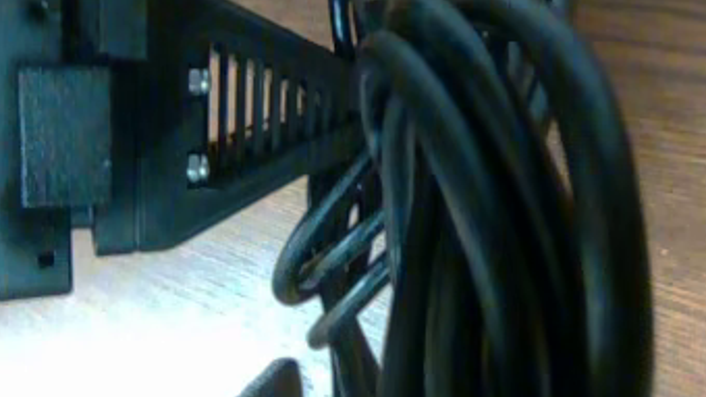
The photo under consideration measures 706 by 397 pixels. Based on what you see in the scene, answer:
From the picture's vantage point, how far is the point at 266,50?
0.171 metres

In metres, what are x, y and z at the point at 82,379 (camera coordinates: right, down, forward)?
(-0.153, 0.103, 0.416)

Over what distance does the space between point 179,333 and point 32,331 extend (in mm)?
155

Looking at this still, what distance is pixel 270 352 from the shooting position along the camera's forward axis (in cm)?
31.2

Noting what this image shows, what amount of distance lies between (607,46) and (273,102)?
0.114 metres

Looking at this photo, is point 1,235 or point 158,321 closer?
point 1,235

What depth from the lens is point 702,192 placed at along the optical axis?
0.631ft

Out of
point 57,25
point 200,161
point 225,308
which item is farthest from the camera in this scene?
point 225,308

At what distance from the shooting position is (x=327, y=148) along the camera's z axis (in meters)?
0.189

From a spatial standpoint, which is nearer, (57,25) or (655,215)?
(57,25)

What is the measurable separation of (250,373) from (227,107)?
0.178 meters

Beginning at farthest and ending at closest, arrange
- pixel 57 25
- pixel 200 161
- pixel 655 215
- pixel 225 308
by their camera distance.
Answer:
pixel 225 308
pixel 655 215
pixel 200 161
pixel 57 25

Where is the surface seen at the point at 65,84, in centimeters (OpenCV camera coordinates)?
(-5.2, -2.1, 12.8)

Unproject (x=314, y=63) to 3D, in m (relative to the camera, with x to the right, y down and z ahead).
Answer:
(-0.010, -0.036, 0.182)

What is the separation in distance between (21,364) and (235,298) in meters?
0.212

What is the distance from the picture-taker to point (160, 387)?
1.194ft

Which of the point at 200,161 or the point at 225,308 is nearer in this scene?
the point at 200,161

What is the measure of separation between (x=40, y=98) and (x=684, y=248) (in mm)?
174

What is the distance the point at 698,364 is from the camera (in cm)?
19.1

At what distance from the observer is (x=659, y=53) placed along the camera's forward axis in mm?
203

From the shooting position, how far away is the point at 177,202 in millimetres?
165

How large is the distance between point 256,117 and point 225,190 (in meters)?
0.021

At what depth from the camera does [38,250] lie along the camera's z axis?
0.442 feet
